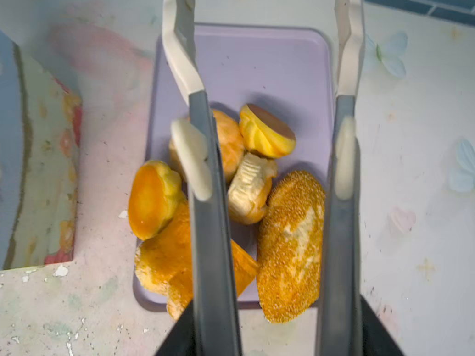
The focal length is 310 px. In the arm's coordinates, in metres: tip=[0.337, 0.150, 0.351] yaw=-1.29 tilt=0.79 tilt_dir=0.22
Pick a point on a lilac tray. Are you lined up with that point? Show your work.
Lilac tray: pixel (253, 60)
Where the gripper would land if lowered vertically: (253, 264)
Gap right in the image ≈ -0.002 m
Gap up in the image ≈ 0.277 m
Image right, in the arm's axes = (cos(yaw), sin(yaw)) = (cos(-1.29), sin(-1.29)) = (0.277, -0.961)
Image up, in the arm's axes = (-sin(yaw), cos(yaw)) = (0.961, 0.277)
Move = gap right * image right + gap up * image up = -0.002 * (0.277, -0.961) + 0.277 * (0.961, 0.277) = (0.266, 0.079) m
Target = tip + move = (0.337, 0.150) + (0.266, 0.079) = (0.603, 0.229) m
Distance to move = sqrt(0.266^2 + 0.079^2) = 0.277 m
Lined up (within 0.02 m)? 0.277 >= 0.02, so no
